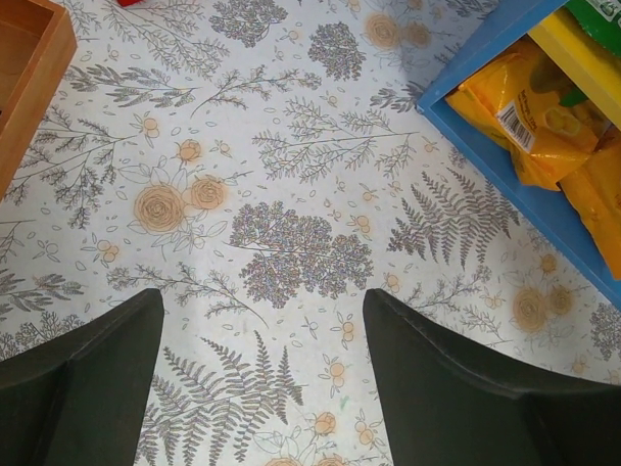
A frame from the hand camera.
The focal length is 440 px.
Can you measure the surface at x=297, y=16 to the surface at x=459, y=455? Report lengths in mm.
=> 423
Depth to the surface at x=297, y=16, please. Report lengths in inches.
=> 16.6
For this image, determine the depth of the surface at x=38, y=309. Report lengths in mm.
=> 300
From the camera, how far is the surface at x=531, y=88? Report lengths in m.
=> 0.401
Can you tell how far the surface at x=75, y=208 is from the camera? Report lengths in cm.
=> 32.1
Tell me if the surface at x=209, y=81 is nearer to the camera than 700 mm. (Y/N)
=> Y
